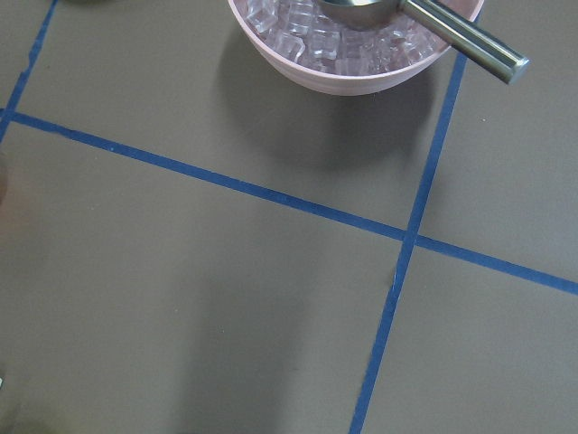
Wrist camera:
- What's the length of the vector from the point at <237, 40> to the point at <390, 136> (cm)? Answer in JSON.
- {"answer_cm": 17.2}
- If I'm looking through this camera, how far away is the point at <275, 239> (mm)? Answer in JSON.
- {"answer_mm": 372}
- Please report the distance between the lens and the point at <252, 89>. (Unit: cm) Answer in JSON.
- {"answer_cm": 39.4}
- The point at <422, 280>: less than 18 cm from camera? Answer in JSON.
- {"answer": false}
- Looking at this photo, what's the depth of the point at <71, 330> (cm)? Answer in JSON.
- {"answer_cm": 36.8}
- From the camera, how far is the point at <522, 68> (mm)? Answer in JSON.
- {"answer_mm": 258}
